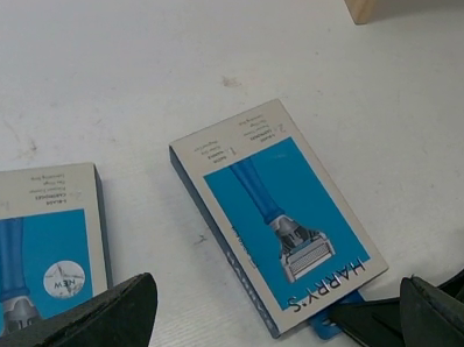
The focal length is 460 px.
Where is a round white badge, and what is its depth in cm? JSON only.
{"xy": [62, 278], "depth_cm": 33.5}
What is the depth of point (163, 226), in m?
0.40
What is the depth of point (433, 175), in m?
0.48
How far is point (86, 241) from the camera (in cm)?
34.8
